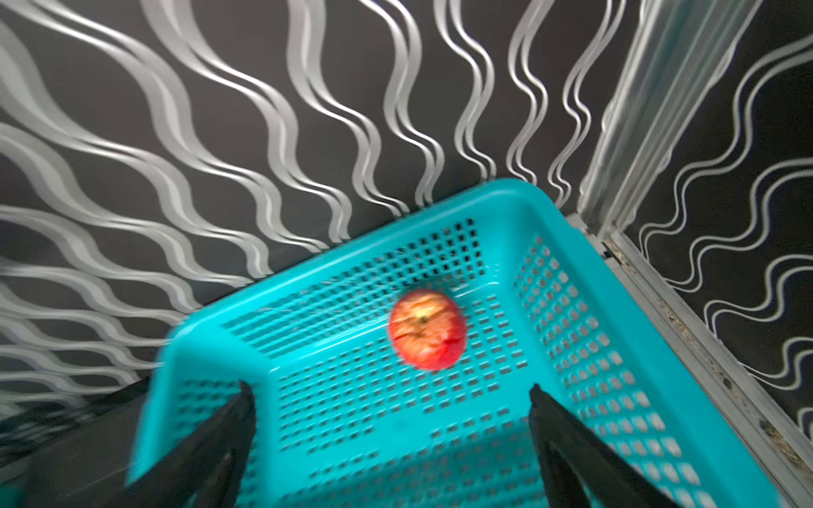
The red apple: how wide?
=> 67 millimetres.
